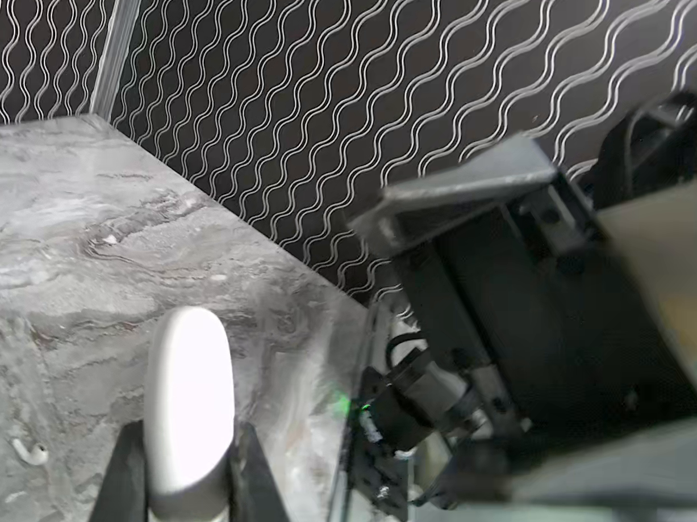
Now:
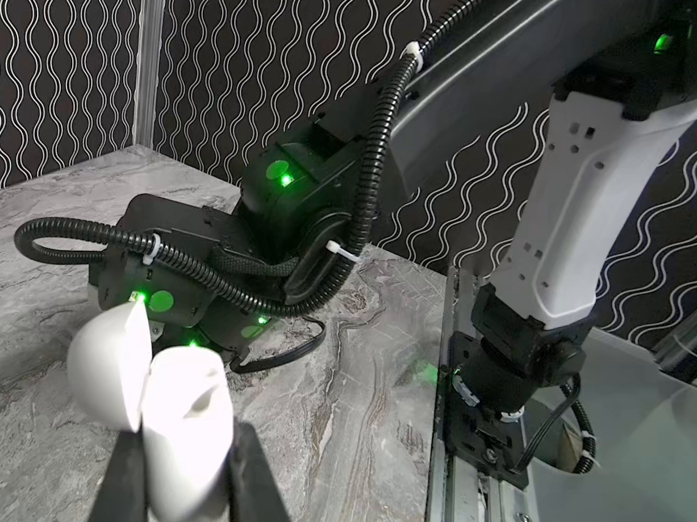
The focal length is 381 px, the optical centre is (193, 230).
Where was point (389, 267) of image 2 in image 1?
[321, 293]
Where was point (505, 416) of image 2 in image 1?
[399, 453]
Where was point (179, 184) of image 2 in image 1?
[133, 169]
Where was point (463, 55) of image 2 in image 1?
moved
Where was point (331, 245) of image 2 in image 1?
moved
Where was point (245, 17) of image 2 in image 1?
[231, 13]
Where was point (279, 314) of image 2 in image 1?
moved
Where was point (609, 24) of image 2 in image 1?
moved
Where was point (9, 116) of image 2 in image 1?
out of view
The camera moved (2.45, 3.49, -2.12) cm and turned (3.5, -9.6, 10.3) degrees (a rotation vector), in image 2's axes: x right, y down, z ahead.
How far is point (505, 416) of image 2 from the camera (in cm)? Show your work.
In image 1: (399, 453)
Lens distortion: small, but non-square pixels can throw off triangulation
Depth by eye: about 41.4 cm
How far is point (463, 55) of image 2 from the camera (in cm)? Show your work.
In image 1: it moved, so can't triangulate
Depth by eye: about 20.8 cm
